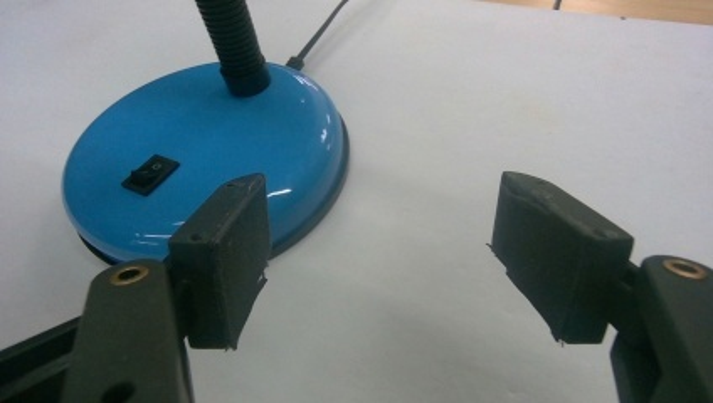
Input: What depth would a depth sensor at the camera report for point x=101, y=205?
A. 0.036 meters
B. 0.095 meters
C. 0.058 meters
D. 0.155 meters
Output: D.
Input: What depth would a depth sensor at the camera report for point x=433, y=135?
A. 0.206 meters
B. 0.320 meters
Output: A.
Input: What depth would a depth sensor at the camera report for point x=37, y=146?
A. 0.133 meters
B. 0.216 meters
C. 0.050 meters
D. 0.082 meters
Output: B.
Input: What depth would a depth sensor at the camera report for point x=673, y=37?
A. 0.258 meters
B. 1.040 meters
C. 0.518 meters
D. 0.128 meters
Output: A.
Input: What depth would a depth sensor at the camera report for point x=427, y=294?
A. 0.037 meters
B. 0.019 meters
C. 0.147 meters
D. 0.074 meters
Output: C.
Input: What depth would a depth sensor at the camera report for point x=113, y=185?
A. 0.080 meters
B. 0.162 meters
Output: B.
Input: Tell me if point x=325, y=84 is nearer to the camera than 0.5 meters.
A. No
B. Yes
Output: B.
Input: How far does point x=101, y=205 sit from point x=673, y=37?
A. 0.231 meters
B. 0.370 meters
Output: B.
